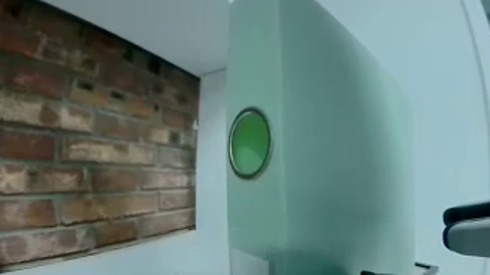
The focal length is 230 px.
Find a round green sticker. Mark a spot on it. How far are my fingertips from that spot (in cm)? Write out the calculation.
Where the fingertips would meet: pixel (286, 271), depth ≈ 11.0 cm
Round green sticker: pixel (250, 144), depth ≈ 7.8 cm
Forward = object depth - fingertip depth = 7.8 - 11.0 = -3.2 cm
Right of the fingertips ≈ -1.5 cm
Down from the fingertips ≈ -6.1 cm
Distance = √(forward² + right² + down²) = √((-3.2)² + (-1.5)² + (-6.1)²) = 7.0 cm
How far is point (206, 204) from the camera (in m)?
0.553
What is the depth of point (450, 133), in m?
0.767
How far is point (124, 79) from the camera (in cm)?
45.0
